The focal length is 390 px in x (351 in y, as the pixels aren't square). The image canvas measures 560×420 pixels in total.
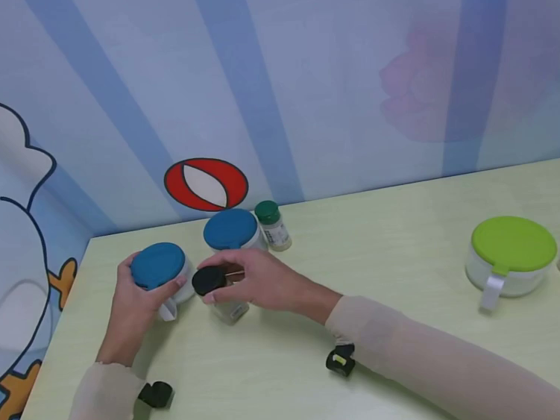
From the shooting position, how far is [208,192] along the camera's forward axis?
66.9 cm

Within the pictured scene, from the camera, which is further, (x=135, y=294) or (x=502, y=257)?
(x=135, y=294)

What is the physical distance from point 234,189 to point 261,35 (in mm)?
286

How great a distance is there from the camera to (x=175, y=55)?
46.6 cm

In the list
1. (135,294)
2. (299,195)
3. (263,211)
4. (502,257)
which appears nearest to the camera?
(502,257)

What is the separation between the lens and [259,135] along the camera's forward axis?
0.57 meters

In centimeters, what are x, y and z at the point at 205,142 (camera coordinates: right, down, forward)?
(-11.4, -11.3, 57.6)

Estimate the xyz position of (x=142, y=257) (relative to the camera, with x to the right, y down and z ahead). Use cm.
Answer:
(-20.8, 7.8, 57.3)

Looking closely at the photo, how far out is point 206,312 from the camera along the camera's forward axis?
573mm

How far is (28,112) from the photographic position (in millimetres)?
528

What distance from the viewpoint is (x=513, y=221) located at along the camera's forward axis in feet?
1.58

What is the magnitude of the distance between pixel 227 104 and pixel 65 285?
1.445 ft

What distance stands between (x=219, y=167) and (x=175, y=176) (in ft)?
0.26

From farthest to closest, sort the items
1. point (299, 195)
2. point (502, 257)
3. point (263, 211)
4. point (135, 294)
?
point (299, 195) → point (263, 211) → point (135, 294) → point (502, 257)

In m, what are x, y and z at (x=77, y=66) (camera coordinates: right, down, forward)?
(-0.257, -0.200, 0.472)

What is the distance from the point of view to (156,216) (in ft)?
2.36

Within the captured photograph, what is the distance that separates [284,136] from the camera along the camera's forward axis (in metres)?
0.58

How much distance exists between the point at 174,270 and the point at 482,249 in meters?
0.40

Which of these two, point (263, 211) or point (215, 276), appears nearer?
point (215, 276)

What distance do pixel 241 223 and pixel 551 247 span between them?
38.8 cm

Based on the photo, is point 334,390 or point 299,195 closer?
point 334,390

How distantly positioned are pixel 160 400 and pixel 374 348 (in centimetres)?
27.9

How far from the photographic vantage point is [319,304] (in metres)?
0.42
